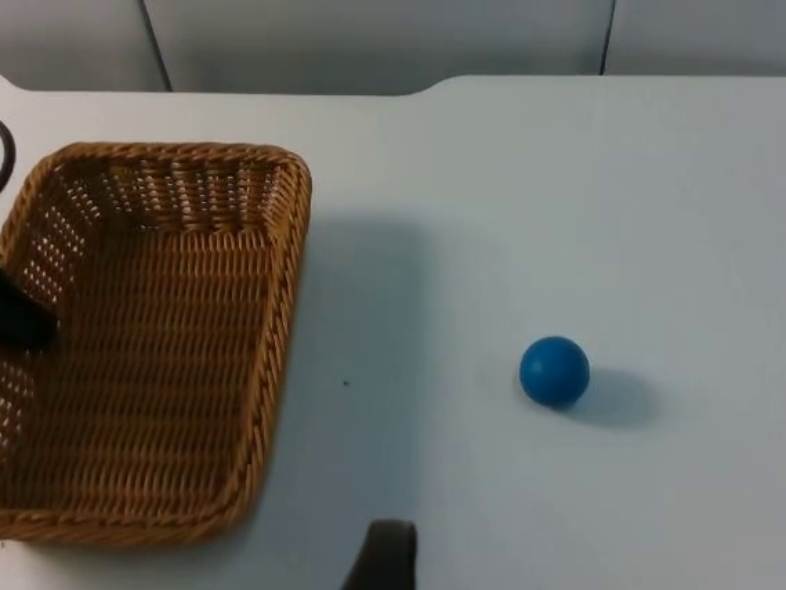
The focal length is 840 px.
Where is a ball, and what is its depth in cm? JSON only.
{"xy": [553, 372], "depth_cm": 50.0}
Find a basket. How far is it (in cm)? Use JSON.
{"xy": [283, 303], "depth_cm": 50.3}
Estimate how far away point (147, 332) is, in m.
0.563
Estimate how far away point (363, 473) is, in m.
0.504
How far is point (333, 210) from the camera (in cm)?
63.5
